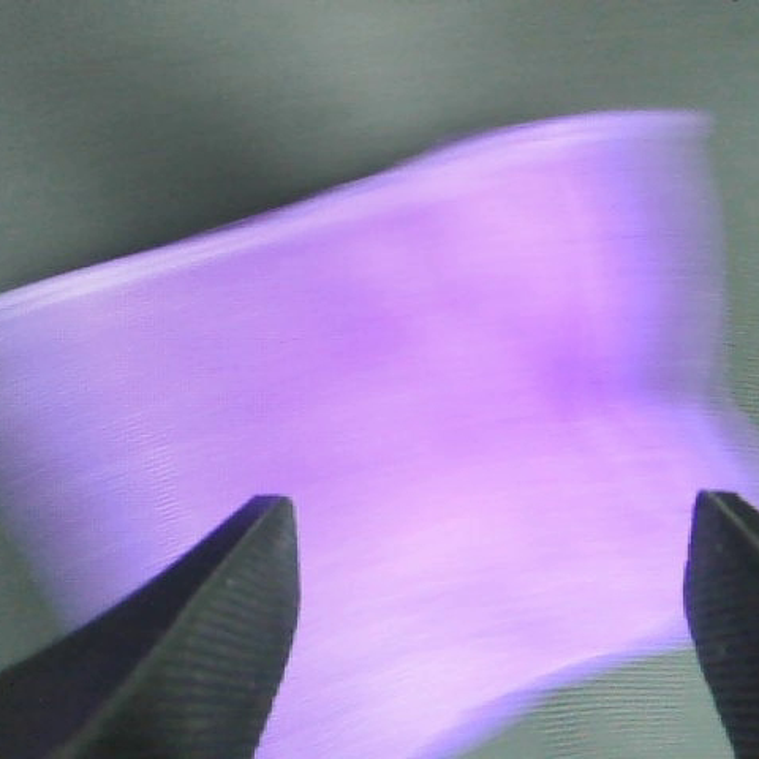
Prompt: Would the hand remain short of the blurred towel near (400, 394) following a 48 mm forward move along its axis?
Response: yes

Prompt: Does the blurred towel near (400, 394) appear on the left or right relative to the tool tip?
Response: left

